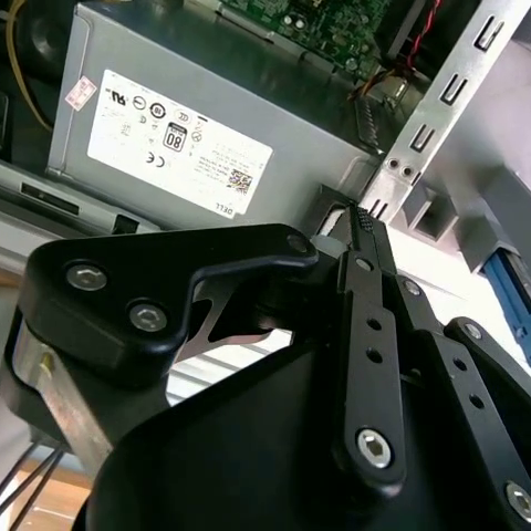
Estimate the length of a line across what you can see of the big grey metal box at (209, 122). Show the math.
True size ≈ 14.0 cm
Opposite edges: (61, 96), (373, 151)
Size in the image = √((373 - 61)² + (151 - 96)²) = 317 px
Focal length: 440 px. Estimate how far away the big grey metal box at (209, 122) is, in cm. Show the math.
Distance from the camera = focal length × true size / size in the image = 440 × 14.0 / 317 = 19.4 cm
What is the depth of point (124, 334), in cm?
6.9
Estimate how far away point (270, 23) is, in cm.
29.6
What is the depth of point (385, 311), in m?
0.101
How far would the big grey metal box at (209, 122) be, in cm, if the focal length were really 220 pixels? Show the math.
Distance from the camera = focal length × true size / size in the image = 220 × 14.0 / 317 = 9.7 cm
